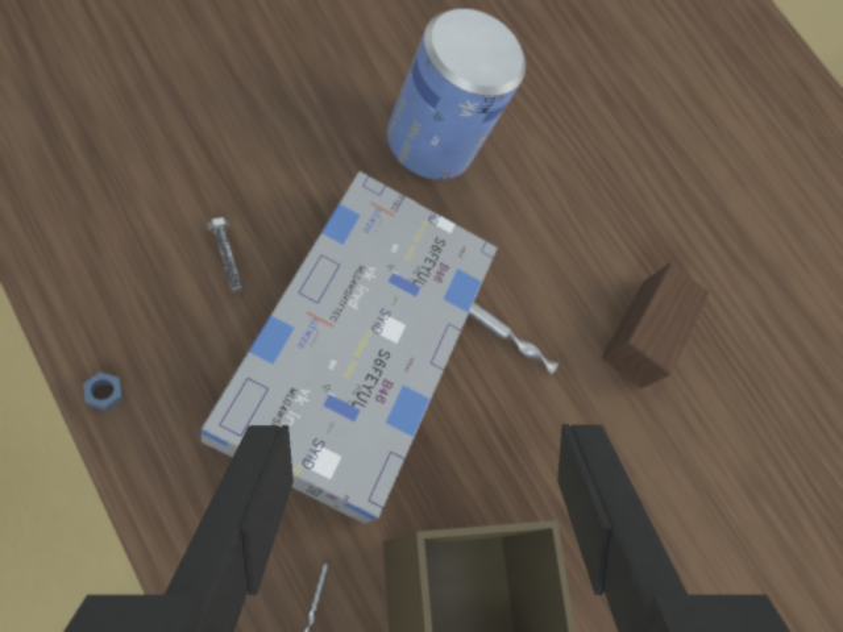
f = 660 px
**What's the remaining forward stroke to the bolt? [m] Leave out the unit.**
0.278

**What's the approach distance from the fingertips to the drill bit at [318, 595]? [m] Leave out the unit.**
0.152

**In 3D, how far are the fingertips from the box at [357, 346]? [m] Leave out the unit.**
0.241

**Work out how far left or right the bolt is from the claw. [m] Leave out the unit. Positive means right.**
-0.135

